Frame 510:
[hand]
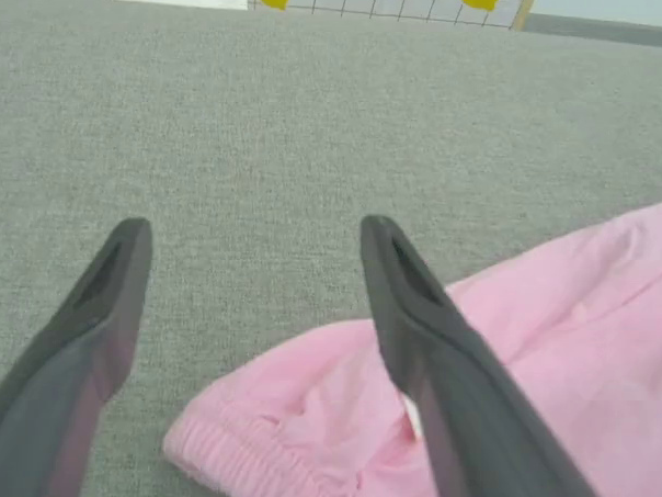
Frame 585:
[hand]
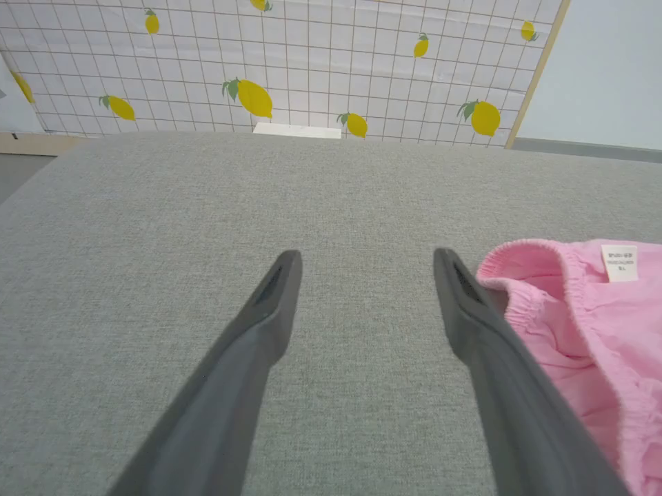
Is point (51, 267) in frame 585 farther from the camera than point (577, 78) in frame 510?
no

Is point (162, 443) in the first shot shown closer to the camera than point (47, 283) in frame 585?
yes

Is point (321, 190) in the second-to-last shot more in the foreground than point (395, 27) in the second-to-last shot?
yes

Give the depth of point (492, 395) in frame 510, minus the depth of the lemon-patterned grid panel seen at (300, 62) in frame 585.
-64.1 centimetres

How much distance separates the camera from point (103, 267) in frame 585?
22.8 centimetres

